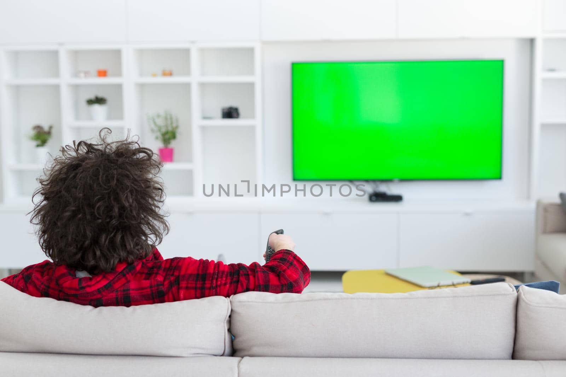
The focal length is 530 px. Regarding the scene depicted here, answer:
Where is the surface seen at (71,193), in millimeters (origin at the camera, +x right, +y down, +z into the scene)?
(-428, 11, 1068)

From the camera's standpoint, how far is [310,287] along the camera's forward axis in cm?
377

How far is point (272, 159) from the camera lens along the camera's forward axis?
161 inches

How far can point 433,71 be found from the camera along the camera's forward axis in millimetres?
3848

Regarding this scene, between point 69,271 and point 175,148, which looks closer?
point 69,271

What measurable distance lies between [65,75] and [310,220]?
2121 millimetres

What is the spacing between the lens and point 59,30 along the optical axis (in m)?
3.89

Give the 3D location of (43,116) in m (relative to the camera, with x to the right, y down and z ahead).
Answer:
(-1.93, -0.58, 4.25)

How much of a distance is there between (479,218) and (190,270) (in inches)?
116

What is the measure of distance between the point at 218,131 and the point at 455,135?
70.8 inches

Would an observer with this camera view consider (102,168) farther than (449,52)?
No

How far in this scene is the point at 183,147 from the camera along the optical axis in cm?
419

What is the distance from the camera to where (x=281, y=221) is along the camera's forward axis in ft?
12.2

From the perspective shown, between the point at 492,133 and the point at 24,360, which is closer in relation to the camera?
the point at 24,360

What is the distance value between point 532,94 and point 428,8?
984mm

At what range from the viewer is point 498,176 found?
12.7 feet

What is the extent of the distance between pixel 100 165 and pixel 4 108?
11.3 feet

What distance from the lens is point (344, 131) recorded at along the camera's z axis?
154 inches

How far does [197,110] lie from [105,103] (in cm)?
76

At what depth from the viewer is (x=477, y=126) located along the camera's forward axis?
12.6 feet

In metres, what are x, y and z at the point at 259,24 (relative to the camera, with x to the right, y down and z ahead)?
(-0.17, -1.18, 3.81)
